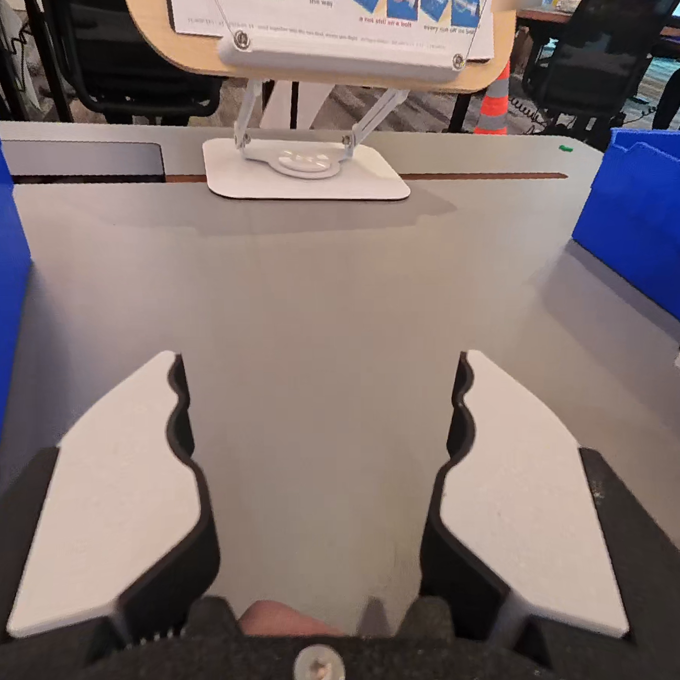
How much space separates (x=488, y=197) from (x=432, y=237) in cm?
14.8

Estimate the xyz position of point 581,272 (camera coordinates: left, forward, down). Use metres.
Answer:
(-0.231, 0.421, -0.060)

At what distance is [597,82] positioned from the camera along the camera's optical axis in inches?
98.84

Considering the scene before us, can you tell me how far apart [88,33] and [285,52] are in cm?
151.4

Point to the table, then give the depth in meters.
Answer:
(312, 285), 0.344 meters

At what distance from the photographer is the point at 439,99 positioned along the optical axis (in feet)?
13.418

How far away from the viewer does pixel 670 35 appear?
2746 millimetres

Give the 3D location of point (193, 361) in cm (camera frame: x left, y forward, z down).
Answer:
(9.3, 26.3, 1.6)

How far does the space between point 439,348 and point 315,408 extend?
0.356 ft

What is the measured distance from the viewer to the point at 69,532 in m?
0.065

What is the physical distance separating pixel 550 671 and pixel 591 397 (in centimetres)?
27.8

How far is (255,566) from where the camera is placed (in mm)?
174

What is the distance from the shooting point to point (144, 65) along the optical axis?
59.64 inches

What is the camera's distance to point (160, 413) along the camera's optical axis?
0.094 metres

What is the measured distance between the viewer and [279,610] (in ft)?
0.531
